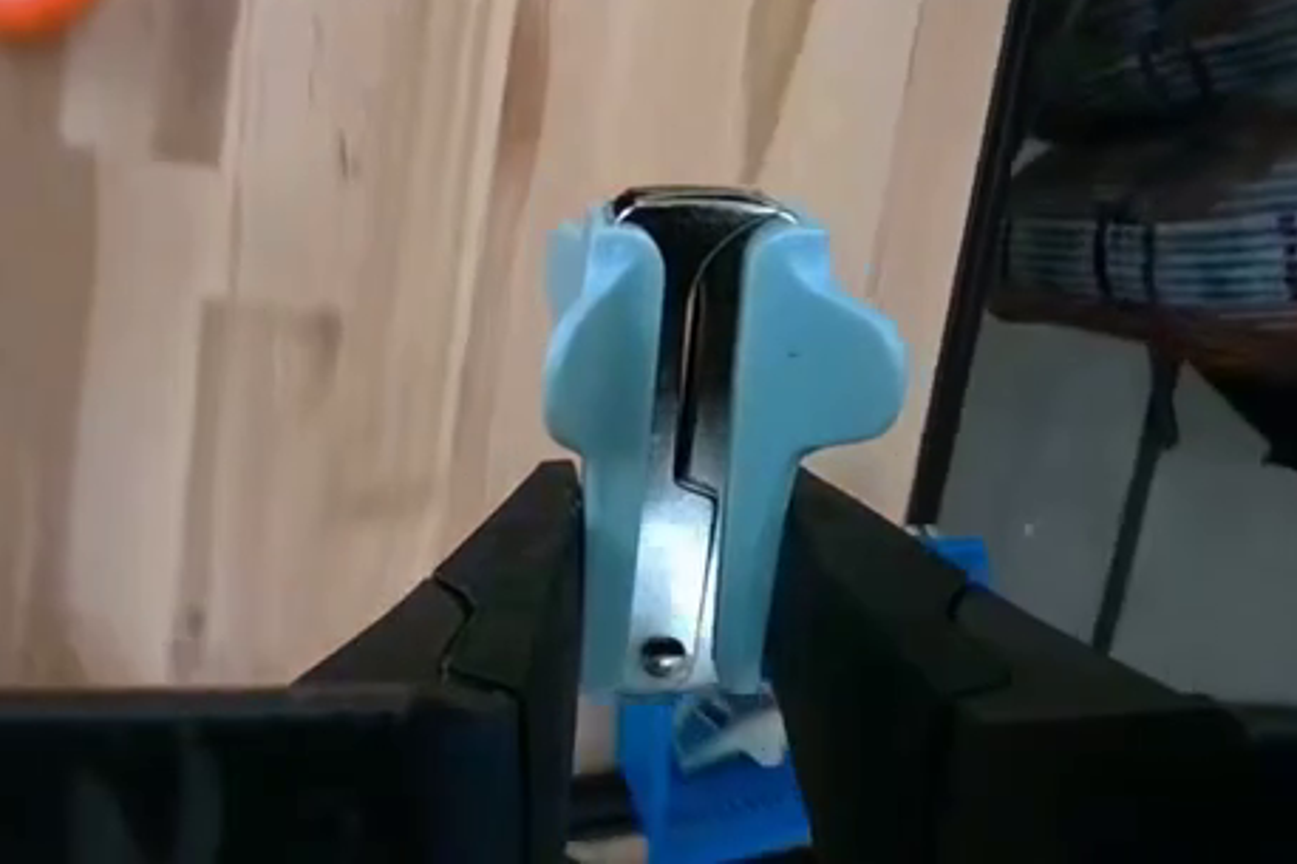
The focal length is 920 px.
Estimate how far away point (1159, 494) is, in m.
1.503
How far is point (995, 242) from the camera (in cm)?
42.9
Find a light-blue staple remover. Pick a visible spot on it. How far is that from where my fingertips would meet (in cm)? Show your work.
Where the fingertips would meet: at (671, 522), depth: about 11.0 cm
Light-blue staple remover: at (723, 369), depth: about 8.9 cm
Ahead = object depth - fingertip depth = 8.9 - 11.0 = -2.1 cm
Right of the fingertips: about 0.3 cm
Down from the fingertips: about -1.8 cm
Total distance = sqrt(ahead^2 + right^2 + down^2) = sqrt((-2.1)^2 + 0.3^2 + (-1.8)^2) = 2.8 cm
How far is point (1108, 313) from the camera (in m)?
0.501
